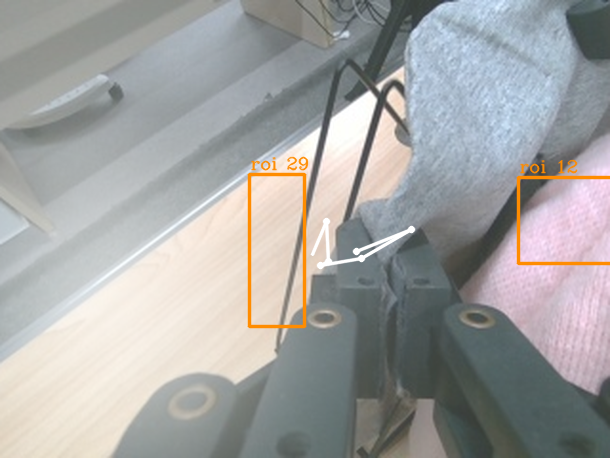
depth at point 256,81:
1533 millimeters
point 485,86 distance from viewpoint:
94 millimeters
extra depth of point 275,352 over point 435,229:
180 millimeters
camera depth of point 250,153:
1309 millimeters
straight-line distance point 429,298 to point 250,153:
1270 millimeters
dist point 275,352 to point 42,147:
1616 millimeters
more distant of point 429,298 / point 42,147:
point 42,147
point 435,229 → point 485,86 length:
39 millimeters
